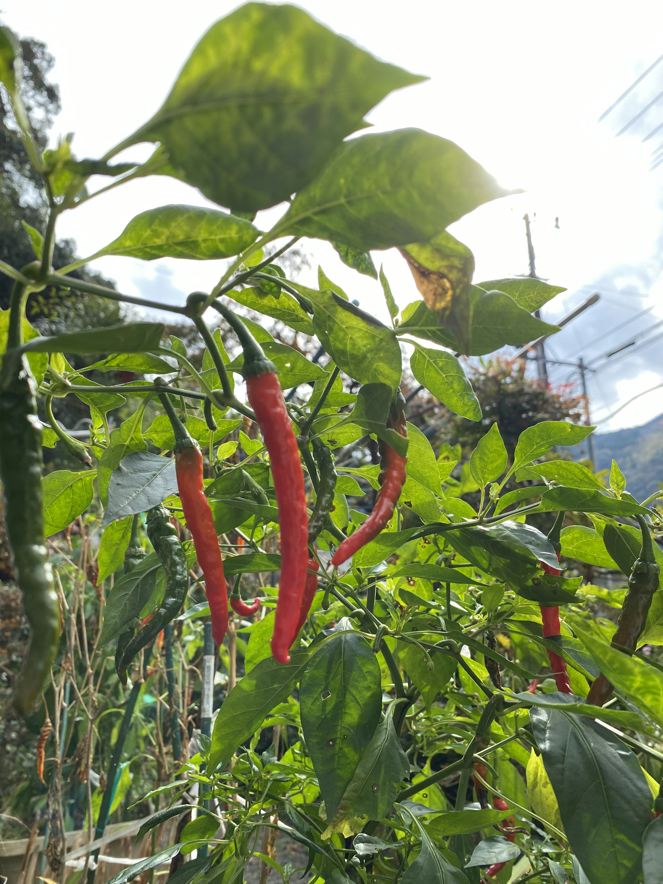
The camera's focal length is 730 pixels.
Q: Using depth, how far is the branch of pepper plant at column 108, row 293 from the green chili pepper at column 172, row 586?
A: 131 millimetres.
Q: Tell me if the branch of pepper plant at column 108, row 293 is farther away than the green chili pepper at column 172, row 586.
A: No.
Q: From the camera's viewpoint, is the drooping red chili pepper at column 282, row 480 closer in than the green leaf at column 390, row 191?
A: No.
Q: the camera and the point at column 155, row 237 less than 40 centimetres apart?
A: Yes.
